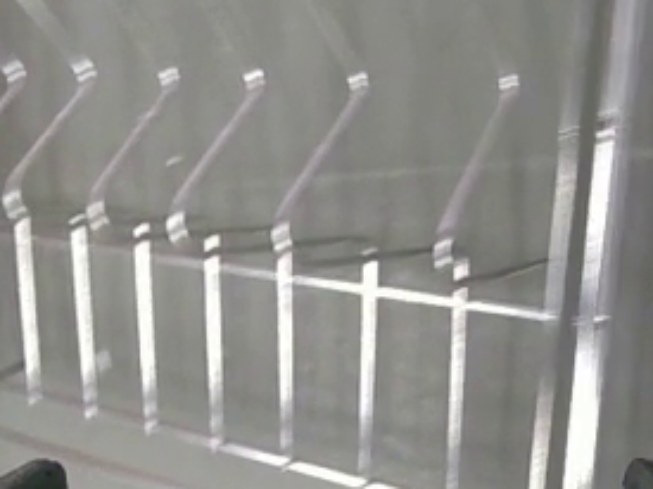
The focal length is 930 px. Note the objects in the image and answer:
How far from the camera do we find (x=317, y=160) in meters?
0.308

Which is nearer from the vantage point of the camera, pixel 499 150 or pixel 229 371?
pixel 499 150

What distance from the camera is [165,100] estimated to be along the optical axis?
0.344 meters

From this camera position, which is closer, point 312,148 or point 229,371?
point 312,148

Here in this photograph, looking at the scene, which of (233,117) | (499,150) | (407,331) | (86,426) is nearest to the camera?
(499,150)

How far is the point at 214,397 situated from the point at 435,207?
0.370ft

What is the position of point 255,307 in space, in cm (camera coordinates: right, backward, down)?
(-2.5, -33.2, 2.3)

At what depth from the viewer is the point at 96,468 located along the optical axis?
0.379 meters

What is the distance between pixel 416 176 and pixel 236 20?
8.6 cm

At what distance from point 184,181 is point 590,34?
0.504 feet

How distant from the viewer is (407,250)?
0.295 meters

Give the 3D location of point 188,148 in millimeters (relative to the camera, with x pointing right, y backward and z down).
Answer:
(-49, -342, -34)

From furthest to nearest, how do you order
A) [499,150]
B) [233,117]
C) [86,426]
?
[86,426] → [233,117] → [499,150]

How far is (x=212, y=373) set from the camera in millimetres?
341

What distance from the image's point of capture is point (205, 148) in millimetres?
338

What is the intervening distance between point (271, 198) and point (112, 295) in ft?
0.285

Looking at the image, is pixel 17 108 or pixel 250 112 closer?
pixel 250 112

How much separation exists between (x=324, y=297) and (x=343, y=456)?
5.6cm

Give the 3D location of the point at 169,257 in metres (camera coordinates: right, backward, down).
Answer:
(-0.057, -0.347, 0.005)

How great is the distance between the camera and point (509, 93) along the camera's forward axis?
0.274 m

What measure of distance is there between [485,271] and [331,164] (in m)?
0.064

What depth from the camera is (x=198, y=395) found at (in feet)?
1.150

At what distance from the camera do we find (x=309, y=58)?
0.311m
